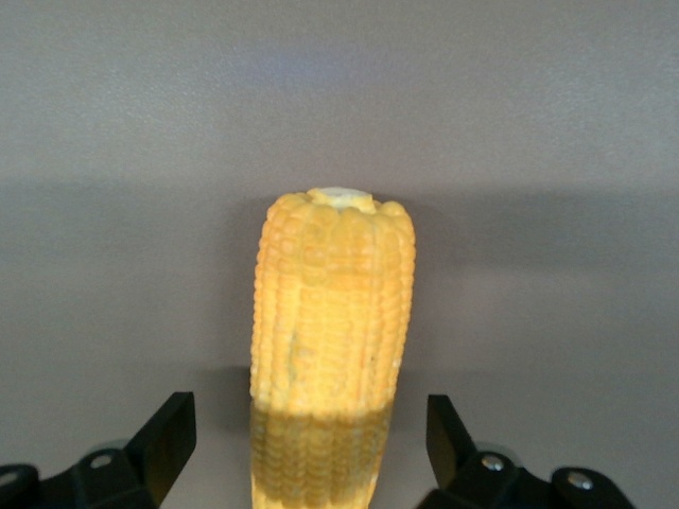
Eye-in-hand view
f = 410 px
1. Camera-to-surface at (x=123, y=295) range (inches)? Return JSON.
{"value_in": 6.4}
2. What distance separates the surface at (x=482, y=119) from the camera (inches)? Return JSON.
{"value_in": 5.6}
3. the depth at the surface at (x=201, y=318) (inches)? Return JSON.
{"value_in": 6.5}
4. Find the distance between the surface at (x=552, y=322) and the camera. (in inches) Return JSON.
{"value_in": 6.3}
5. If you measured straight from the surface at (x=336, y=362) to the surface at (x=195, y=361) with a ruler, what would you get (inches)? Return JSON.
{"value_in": 3.1}
